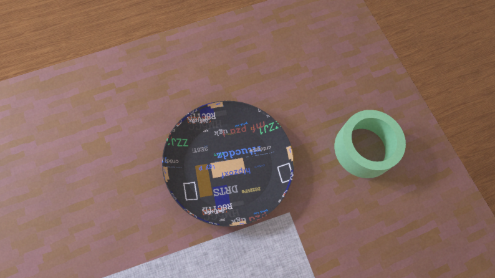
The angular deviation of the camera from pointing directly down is 21°.
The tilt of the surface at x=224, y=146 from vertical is 90°.
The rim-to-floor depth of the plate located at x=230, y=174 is 0.024 m.
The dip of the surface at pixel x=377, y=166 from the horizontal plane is 0°.
